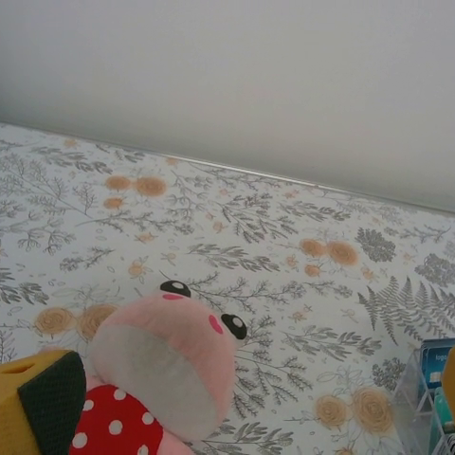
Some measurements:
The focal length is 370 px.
**Question:** Robot, how far forward along the gripper's axis is the pink plush toy near (163, 365) from your fingertips?
Options: 71 mm | 114 mm
**Answer:** 114 mm

**Question:** Compute the lateral displacement of the pink plush toy near (163, 365) from the center of the fingertips.
Options: left: 64 mm | right: 64 mm
**Answer:** left: 64 mm

